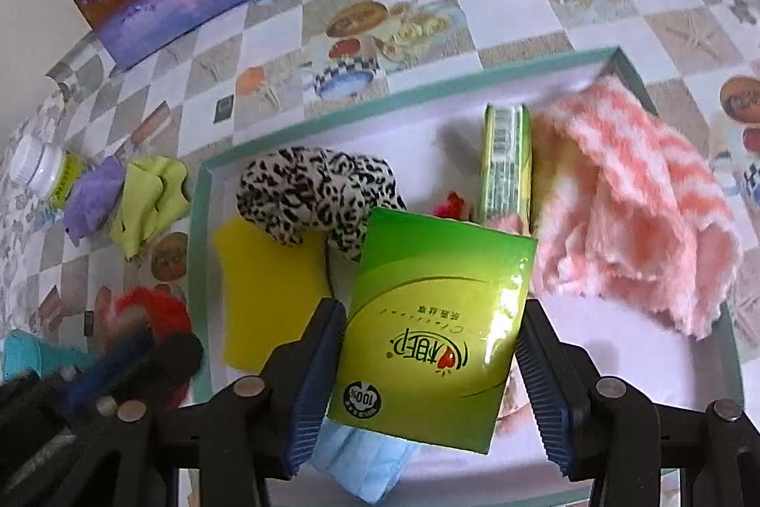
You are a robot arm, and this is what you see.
Imagine looking back at the camera from the far side of the scene. Would the yellow sponge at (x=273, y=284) be on your left or right compared to the green tissue pack?
Right
If the picture were mirrored vertically, on which side of the green tissue pack would the yellow sponge show up, left or right?
Left
A shout from the camera bounces off each object. Which of the blue face mask or the green tissue pack sends its echo back quicker?
The green tissue pack
If the camera fired its flash, would the green tissue pack catch less of that light than the yellow sponge?
No
